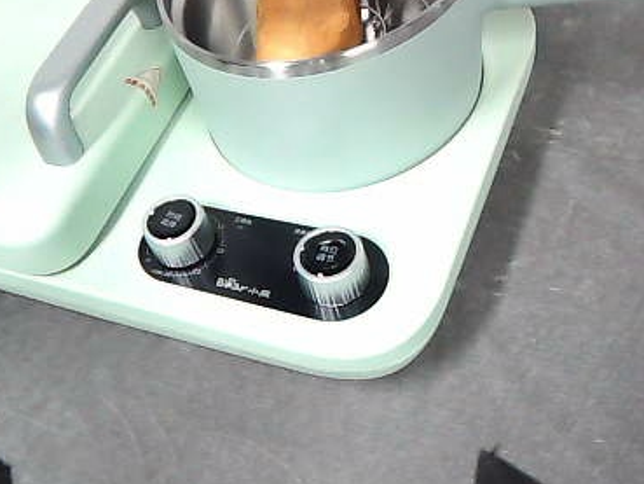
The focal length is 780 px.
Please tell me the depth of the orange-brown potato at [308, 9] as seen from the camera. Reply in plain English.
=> The range from the camera to the orange-brown potato at [308, 9] is 37.3 cm.
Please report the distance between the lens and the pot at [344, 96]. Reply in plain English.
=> The pot at [344, 96] has a depth from the camera of 35.9 cm.
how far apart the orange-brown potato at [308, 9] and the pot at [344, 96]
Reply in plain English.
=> distance from the orange-brown potato at [308, 9] to the pot at [344, 96] is roughly 4.7 cm
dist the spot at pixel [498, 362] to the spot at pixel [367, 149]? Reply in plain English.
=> Taking depth into account, the spot at pixel [498, 362] and the spot at pixel [367, 149] are 12.3 cm apart.
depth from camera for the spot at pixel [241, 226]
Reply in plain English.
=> The range from the camera to the spot at pixel [241, 226] is 40.7 cm.
